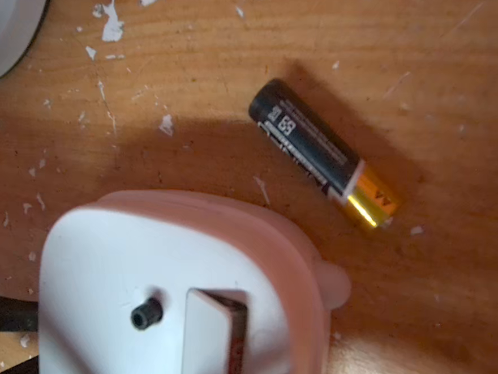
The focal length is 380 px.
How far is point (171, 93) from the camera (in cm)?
14.0
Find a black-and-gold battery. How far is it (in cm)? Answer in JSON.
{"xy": [282, 114], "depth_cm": 10.7}
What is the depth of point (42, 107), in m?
0.171
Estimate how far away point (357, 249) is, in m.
0.116
